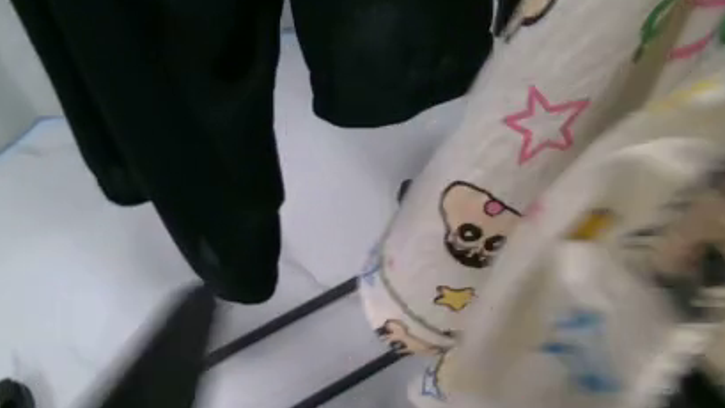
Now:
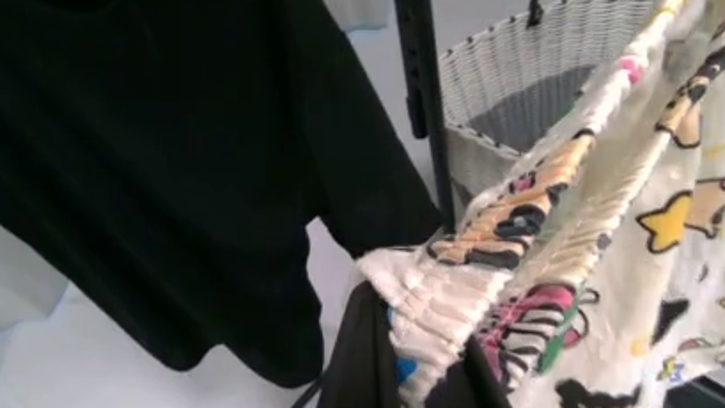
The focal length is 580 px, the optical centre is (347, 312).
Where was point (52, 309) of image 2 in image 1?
[0, 151]
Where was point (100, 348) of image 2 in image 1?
[36, 210]
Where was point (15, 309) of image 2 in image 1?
out of view
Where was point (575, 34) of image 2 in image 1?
out of view
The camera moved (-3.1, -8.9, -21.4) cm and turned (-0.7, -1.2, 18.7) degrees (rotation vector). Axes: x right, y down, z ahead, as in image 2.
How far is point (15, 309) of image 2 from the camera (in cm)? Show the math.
Same point in image 1: out of view, so can't triangulate
Depth: about 128.5 cm
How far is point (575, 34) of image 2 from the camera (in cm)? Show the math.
Same point in image 1: out of view, so can't triangulate
Depth: about 86.2 cm
